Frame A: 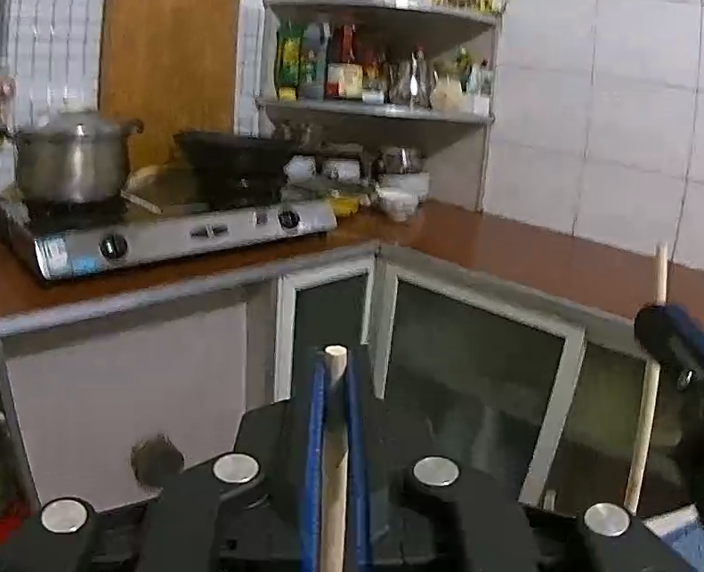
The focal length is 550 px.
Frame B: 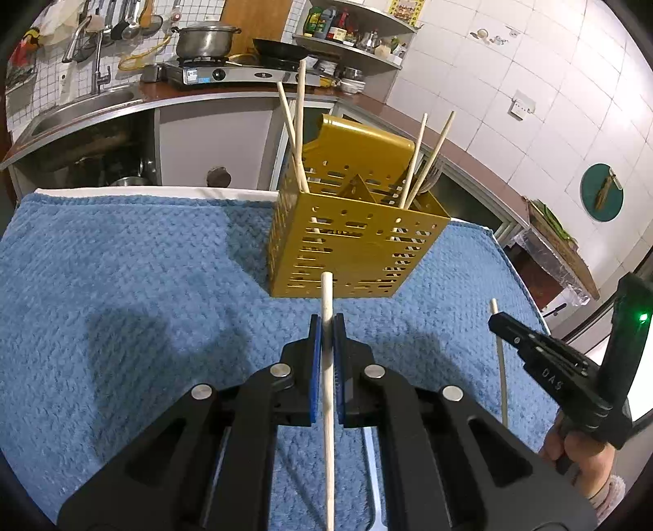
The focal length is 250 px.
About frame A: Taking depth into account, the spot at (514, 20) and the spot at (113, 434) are 1.6 m apart.
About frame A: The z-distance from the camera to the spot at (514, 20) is 1.5 m.
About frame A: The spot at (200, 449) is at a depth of 1.2 m.
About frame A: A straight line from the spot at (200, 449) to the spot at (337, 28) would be 1.2 m long.
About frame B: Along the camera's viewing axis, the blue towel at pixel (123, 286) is 0.2 m out.
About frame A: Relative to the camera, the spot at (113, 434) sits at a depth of 1.0 m.
